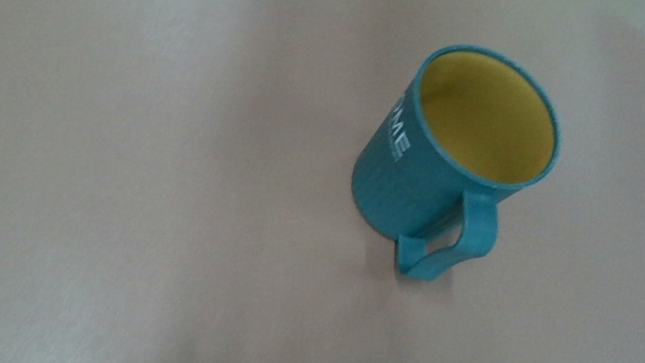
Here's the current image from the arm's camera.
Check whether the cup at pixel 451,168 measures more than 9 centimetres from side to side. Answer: no
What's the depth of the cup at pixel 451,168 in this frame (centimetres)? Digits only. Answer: 21.5
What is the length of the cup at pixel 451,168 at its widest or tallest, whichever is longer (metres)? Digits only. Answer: 0.117
